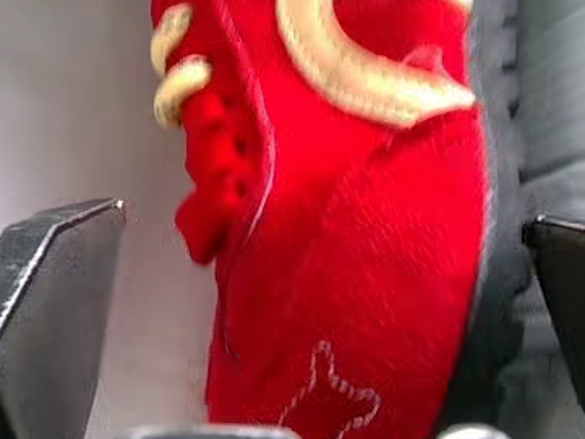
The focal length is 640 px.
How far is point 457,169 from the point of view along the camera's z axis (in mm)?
100

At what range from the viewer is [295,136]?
0.110 m

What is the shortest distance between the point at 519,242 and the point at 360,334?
1.29 inches

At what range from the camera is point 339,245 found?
0.314 feet

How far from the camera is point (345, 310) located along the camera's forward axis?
0.095 metres

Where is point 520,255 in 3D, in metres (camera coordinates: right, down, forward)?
(0.038, 0.006, 0.106)

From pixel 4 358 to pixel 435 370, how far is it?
59mm

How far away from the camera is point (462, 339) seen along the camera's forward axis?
0.099 metres

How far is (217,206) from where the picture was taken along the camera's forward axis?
0.109 m

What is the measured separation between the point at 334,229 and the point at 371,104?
0.024m

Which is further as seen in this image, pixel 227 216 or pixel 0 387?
pixel 227 216

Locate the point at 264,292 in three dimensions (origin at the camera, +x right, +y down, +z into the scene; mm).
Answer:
(-4, 11, 101)

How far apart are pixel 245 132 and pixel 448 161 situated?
0.035 m

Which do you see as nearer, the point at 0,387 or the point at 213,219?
the point at 0,387

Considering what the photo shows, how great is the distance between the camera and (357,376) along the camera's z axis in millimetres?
94

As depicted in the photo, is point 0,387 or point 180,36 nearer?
point 0,387

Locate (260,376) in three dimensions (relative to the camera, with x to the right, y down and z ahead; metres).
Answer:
(-0.005, 0.024, 0.099)

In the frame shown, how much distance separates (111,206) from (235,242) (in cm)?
2.1

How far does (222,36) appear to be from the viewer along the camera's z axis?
0.387 ft

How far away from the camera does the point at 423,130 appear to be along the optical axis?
10.1 cm
